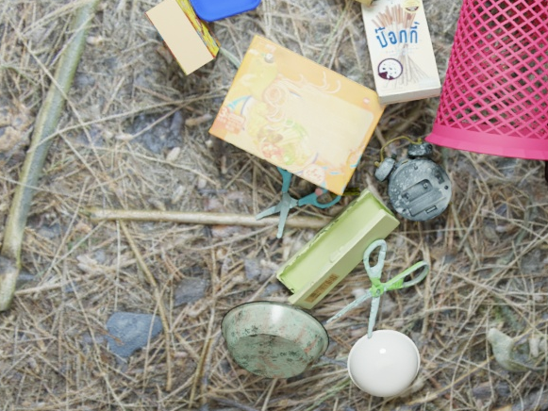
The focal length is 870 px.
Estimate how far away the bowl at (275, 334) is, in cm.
123.1
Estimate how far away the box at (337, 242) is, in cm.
123.6
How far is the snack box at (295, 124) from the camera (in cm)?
115.8
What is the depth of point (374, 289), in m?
1.24
